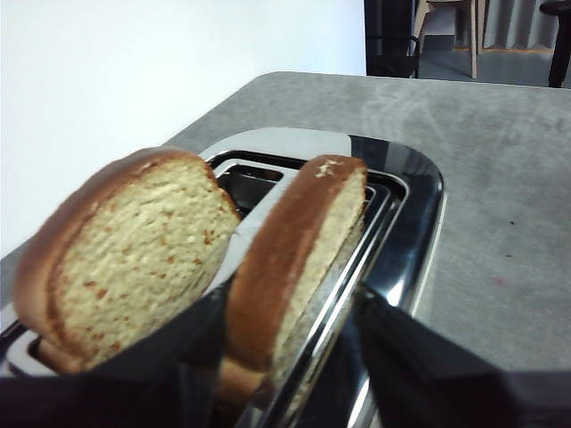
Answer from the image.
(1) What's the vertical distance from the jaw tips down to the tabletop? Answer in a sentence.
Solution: The drop is 20cm.
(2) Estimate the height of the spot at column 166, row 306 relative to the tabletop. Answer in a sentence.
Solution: It's 18cm up.
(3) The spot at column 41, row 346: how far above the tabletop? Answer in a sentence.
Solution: It's 18cm up.
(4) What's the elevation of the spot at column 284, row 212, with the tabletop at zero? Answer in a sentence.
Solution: It's 22cm up.
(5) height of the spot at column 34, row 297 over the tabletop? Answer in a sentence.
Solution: Its height is 20cm.
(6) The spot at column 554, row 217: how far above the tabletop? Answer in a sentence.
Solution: It's 0cm up.
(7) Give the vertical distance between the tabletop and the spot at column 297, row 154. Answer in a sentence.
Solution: It's 18cm up.
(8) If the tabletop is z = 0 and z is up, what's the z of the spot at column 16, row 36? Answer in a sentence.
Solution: Its height is 22cm.
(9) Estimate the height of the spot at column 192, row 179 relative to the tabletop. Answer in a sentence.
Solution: Its height is 20cm.
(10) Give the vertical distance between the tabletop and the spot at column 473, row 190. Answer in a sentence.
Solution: Its height is 0cm.
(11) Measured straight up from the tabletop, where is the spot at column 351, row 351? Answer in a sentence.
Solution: It's 18cm up.
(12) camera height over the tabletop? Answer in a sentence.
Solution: It's 30cm up.
